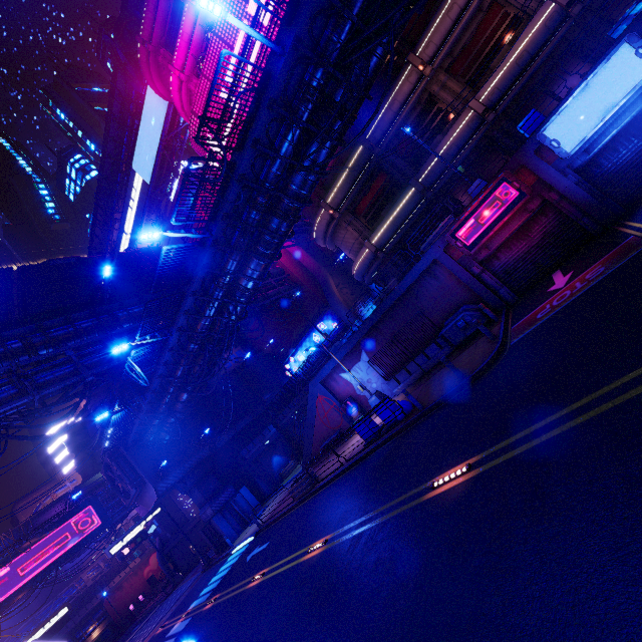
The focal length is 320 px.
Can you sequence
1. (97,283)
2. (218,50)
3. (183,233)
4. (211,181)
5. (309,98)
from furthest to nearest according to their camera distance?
(97,283)
(218,50)
(183,233)
(309,98)
(211,181)

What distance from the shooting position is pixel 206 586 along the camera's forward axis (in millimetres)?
22625

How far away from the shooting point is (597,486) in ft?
14.2

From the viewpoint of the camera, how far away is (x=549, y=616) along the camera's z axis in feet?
11.6

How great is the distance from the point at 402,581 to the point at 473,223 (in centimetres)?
1450

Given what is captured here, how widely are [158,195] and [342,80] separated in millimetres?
42319

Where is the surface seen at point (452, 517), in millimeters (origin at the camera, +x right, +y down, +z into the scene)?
(2591, 3852, 6305)

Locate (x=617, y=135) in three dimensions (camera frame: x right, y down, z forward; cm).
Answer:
(1183, -739, 1281)

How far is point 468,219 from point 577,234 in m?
4.62

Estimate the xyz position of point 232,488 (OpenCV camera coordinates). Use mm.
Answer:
(-8496, 15983, 30719)

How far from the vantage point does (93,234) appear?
50.9 m

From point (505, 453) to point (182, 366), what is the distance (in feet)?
65.3

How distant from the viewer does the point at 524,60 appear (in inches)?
658

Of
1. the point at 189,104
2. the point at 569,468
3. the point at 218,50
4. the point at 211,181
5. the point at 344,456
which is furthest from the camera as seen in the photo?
the point at 189,104

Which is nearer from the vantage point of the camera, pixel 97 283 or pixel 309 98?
pixel 309 98

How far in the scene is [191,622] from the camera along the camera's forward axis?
57.2 feet

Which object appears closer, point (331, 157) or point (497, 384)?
point (497, 384)

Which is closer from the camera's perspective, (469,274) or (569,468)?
(569,468)

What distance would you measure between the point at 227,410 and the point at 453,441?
31.4 meters

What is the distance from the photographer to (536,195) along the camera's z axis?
1413 cm

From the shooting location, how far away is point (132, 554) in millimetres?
57094

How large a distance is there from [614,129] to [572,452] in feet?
47.4

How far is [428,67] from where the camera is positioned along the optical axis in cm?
1878
